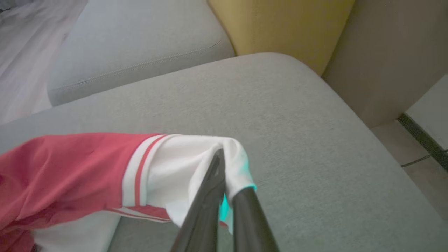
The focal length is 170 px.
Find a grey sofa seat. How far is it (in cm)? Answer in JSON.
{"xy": [137, 39], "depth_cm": 48.1}
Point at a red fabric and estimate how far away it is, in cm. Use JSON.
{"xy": [63, 170], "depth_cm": 12.7}
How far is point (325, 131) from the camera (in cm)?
24.4
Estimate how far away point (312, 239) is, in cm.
17.5
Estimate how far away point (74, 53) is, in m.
0.49
